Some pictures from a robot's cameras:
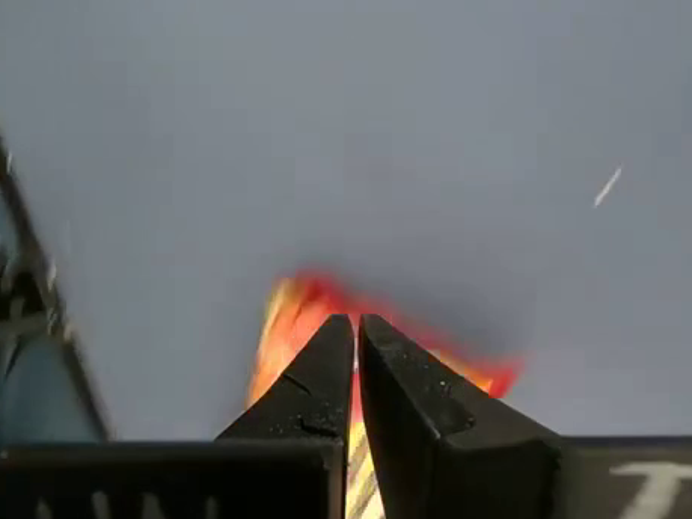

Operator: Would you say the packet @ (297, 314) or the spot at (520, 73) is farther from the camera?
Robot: The packet @ (297, 314) is deeper.
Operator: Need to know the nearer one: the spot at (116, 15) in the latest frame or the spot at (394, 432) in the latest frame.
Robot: It's the spot at (394, 432) in the latest frame.
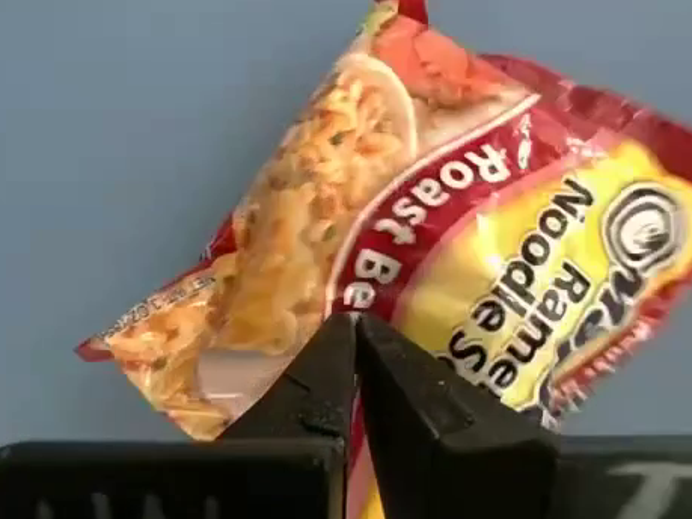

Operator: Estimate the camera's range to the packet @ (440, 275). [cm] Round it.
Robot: Its depth is about 11 centimeters.
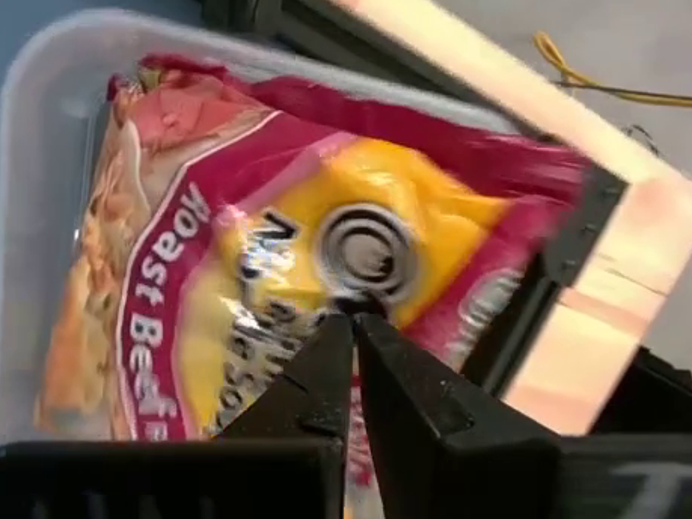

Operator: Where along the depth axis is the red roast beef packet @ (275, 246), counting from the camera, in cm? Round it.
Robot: Roughly 13 centimeters.
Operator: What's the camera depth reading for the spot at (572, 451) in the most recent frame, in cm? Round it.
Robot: Roughly 4 centimeters from the viewpoint.
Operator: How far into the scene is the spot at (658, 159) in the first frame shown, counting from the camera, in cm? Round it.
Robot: Approximately 19 centimeters.
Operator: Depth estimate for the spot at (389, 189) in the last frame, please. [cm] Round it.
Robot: 14 centimeters from the camera.
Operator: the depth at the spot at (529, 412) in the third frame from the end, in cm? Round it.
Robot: Maybe 22 centimeters.
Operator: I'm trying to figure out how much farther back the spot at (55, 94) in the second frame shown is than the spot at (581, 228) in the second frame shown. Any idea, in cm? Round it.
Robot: My estimate is 4 centimeters.
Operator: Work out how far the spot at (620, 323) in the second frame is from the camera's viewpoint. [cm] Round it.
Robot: I'd say 12 centimeters.
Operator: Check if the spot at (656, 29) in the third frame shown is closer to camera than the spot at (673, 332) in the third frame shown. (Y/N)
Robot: Y.
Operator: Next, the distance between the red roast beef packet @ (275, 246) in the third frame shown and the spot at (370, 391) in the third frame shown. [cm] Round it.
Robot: Straight line: 6 centimeters.
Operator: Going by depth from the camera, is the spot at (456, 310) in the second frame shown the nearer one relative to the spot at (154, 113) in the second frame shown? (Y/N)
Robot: Y.
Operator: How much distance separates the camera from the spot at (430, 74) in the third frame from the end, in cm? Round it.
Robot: That's 22 centimeters.
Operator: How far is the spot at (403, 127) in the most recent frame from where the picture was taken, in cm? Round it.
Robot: Somewhere near 15 centimeters.
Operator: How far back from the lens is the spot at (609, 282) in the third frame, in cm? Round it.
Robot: 31 centimeters, roughly.
